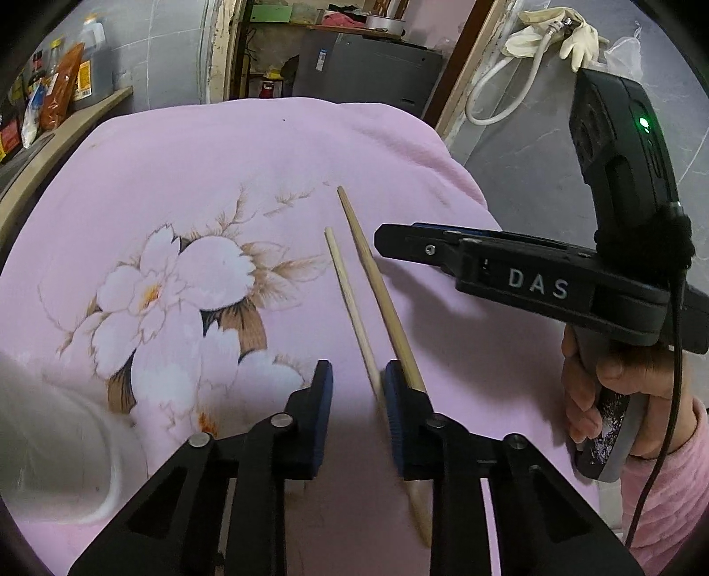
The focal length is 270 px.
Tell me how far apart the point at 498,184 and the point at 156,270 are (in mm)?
926

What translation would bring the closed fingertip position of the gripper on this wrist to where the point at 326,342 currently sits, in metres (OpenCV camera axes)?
(-0.014, -0.013, 0.002)

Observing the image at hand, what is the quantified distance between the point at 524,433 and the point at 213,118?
0.392 meters

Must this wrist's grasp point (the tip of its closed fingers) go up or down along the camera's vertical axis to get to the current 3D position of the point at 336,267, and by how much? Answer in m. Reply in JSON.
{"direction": "up", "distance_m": 0.053}

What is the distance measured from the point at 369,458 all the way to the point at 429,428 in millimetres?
46

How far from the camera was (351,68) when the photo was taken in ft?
2.466

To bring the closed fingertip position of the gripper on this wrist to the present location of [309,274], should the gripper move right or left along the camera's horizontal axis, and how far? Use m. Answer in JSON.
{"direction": "left", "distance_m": 0.026}

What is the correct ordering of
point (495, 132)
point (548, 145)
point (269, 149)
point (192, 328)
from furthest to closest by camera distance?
point (495, 132) → point (548, 145) → point (269, 149) → point (192, 328)

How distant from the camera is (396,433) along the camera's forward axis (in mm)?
82

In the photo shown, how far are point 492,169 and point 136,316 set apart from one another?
3.185ft

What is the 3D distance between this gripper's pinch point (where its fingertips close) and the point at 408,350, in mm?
30

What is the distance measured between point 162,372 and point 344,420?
8.7 centimetres

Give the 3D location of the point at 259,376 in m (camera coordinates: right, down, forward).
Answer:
(-0.043, 0.035, 0.114)

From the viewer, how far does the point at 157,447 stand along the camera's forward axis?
0.079 metres

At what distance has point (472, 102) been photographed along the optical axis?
62.2 cm

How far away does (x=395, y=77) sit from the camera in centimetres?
83.5

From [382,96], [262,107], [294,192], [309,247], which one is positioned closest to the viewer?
[309,247]

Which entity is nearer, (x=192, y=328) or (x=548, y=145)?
(x=192, y=328)

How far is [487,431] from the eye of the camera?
0.403 ft

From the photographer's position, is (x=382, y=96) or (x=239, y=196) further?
(x=382, y=96)

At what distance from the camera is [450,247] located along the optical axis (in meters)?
0.113

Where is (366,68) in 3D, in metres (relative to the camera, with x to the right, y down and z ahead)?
(0.041, -0.888, 0.766)

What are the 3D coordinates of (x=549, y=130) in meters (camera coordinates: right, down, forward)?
(0.549, -0.478, 0.510)

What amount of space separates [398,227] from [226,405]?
12.0cm

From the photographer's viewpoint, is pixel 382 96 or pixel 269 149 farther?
pixel 382 96

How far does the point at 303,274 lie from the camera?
0.150 m

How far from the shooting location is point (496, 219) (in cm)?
78.7
